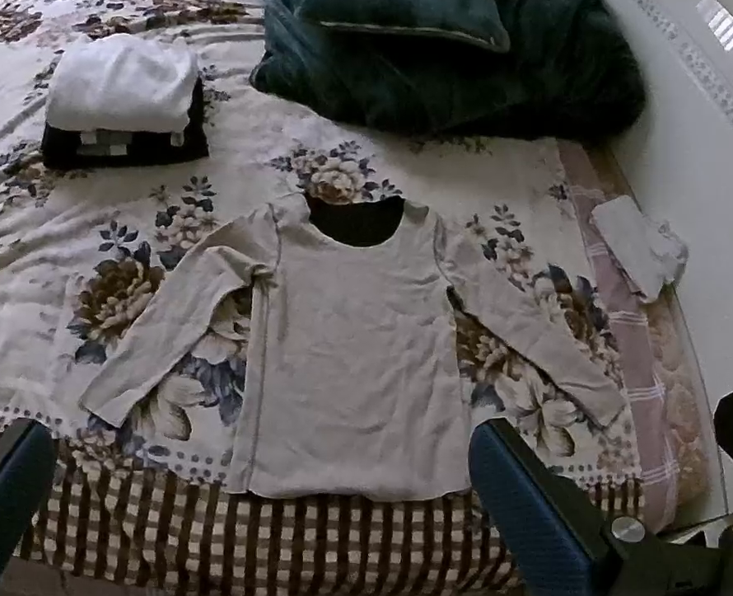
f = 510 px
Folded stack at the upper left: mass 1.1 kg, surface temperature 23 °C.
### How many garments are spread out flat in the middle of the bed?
There is one garment spread out flat.

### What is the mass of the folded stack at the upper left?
1.1 kg

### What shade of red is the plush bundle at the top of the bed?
The plush bundle isn't red; it is dark teal green.

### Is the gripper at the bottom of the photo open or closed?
The gripper is open, with its two jaws wide apart.

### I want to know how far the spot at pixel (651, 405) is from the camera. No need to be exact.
31 in

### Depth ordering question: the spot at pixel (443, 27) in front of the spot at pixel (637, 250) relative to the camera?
yes

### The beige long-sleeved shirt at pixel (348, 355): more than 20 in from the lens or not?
yes

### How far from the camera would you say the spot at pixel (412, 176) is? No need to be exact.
36 in

